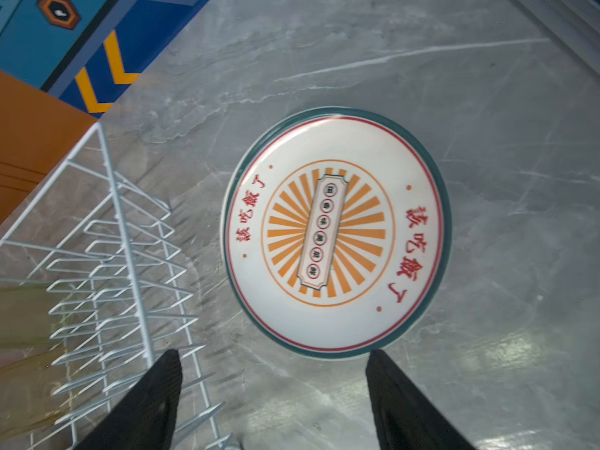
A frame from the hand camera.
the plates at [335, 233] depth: 8.1 inches
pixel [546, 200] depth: 7.3 inches
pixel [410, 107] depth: 9.0 inches
